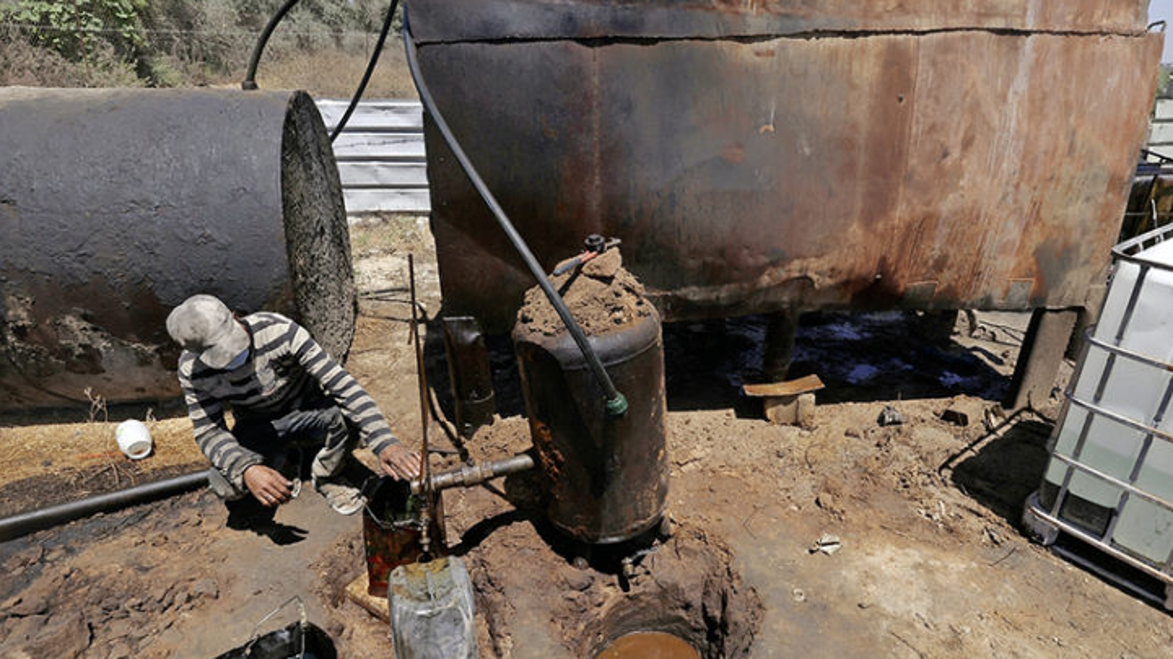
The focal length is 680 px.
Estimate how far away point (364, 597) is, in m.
3.65
